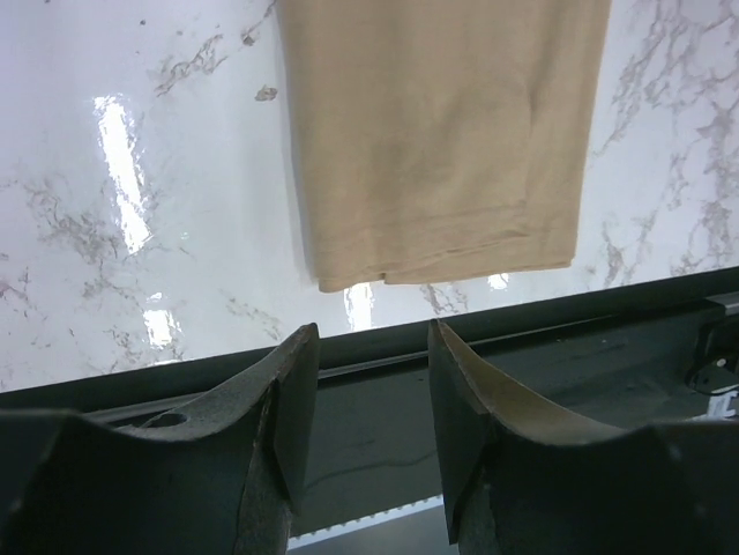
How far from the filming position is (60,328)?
0.751 feet

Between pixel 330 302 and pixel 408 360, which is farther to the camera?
pixel 408 360

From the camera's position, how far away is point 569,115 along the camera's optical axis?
0.28 meters

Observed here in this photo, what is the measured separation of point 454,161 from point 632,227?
6.16 inches

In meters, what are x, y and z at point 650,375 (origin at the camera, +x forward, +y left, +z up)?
(0.383, -0.235, -0.082)

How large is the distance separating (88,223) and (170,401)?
10.9cm

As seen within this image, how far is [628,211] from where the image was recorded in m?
0.32

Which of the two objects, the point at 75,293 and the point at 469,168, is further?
the point at 469,168

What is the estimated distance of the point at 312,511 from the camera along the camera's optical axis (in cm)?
31.3

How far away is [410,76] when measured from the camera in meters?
0.24

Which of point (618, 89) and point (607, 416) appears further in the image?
point (607, 416)

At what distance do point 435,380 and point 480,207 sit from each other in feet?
0.57

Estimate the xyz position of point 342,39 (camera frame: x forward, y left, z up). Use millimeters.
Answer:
(226, 17, 120)

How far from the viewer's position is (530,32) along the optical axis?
0.836 feet

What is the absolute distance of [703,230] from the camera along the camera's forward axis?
35.1 centimetres

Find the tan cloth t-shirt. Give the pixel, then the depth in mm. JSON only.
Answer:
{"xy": [439, 139], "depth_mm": 259}

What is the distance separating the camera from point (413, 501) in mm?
343

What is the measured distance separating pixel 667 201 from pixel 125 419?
38.8 cm
